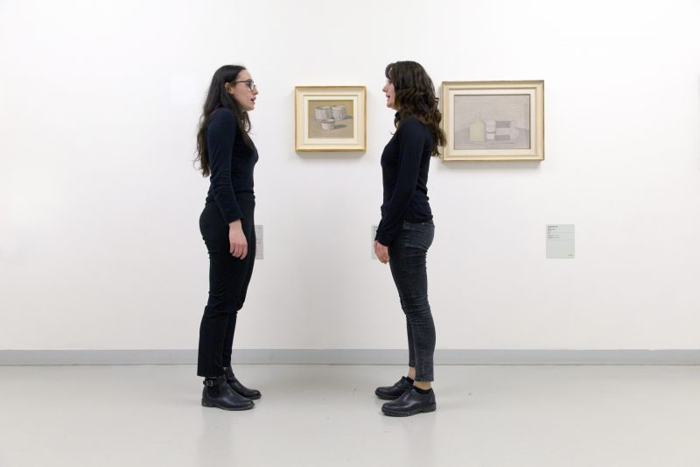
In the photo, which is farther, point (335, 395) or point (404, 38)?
point (404, 38)

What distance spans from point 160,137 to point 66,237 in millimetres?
738

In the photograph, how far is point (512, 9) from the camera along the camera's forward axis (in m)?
3.11

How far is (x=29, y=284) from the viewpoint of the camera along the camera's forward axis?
322cm

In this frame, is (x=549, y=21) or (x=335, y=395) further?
(x=549, y=21)

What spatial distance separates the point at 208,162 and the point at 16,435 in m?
1.26

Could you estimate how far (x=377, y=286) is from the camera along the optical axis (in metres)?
3.18

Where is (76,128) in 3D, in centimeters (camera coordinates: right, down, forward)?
(-145, -56, 319)

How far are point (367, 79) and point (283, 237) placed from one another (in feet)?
3.06

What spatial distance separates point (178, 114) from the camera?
318 cm

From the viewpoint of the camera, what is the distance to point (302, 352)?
3182 mm

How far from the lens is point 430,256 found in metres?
3.19

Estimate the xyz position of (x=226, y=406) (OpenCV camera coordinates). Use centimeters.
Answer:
(-50, 70, 242)

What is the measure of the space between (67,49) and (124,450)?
217 cm

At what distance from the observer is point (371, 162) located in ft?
10.4

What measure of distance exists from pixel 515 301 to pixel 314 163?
129 centimetres

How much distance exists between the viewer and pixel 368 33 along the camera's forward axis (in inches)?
123

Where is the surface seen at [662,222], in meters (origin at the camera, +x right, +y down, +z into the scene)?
(1.64, -0.06, 3.15)

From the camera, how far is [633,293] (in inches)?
124

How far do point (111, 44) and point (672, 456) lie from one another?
3118mm
